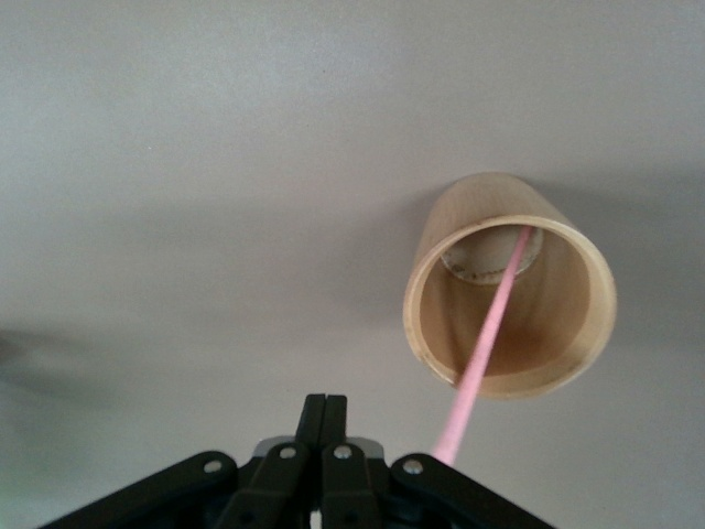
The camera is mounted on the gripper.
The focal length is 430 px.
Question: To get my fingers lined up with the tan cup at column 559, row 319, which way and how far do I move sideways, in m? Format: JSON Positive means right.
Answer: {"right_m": 0.108}

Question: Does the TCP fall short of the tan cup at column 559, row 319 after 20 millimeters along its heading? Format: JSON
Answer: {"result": true}

